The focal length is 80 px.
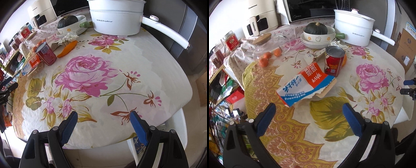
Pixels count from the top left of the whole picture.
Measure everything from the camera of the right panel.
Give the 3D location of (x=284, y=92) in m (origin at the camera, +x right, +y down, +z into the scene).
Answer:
(-0.054, 0.025, 0.170)

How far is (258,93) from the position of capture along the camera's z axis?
23.0 cm

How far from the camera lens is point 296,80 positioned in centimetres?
18.2

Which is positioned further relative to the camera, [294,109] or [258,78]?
[258,78]

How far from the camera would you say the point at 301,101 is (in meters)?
0.202

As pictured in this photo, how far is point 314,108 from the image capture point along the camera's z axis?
0.189 metres

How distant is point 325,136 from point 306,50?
33.0 centimetres

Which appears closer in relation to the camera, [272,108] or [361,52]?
[272,108]

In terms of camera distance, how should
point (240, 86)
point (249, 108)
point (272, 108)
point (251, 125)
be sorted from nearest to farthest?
point (251, 125) < point (272, 108) < point (249, 108) < point (240, 86)

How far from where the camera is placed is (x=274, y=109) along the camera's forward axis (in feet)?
0.325

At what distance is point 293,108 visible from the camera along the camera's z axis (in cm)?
19.4

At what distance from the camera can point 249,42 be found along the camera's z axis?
32.0 cm

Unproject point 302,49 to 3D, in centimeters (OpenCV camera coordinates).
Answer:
(-3.0, -14.6, 34.8)

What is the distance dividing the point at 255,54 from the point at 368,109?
1.378 ft

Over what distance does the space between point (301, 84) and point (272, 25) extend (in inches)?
16.96

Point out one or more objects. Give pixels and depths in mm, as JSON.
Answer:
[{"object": "torn carton", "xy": [307, 84], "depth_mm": 191}]

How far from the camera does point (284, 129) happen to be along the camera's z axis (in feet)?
0.529

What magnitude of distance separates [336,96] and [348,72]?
0.336 feet
